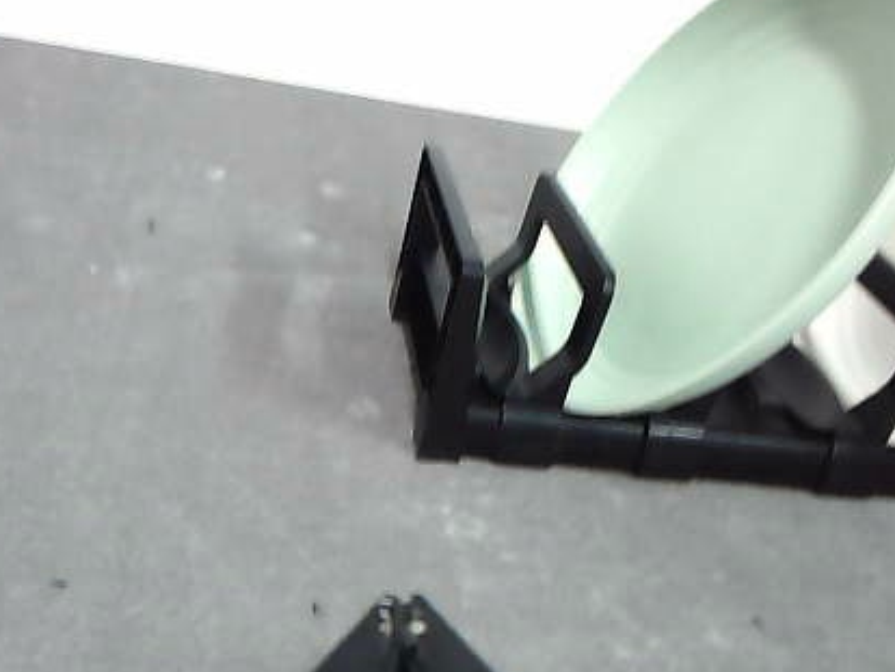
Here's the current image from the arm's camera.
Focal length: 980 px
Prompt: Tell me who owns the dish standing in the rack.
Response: I can't tell who owns it from a photo.

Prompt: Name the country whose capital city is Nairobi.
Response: Nairobi is the capital of Kenya.

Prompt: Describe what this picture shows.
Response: A black rack holding a pale green round dish and part of a whitish item stands on a mottled grey surface, with dark gripper tips at the bottom edge.

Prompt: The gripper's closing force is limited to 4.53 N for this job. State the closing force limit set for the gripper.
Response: 4.53 N

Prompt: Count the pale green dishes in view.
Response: One pale green dish.

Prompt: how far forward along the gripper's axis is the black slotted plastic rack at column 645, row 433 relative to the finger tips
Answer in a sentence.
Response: In the gripper's forward direction, the gap from the tips to the black slotted plastic rack at column 645, row 433 measures 234 mm.

